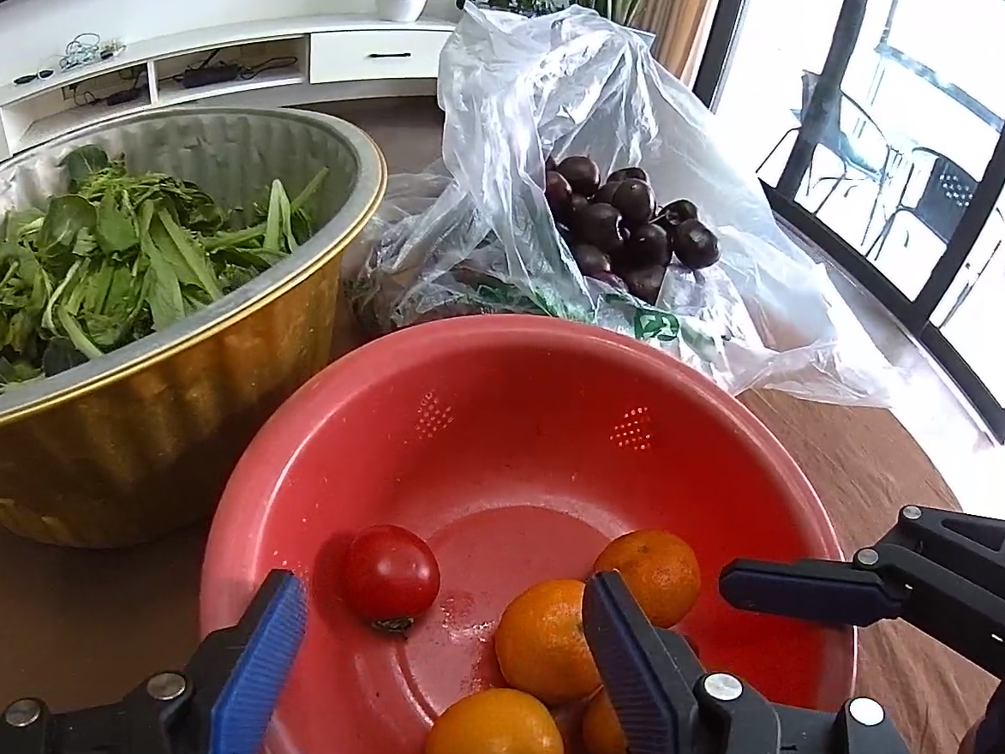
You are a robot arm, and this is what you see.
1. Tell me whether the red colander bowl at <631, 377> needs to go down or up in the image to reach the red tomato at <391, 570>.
down
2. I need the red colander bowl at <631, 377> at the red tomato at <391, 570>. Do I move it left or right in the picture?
left
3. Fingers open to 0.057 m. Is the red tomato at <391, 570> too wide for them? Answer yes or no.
no
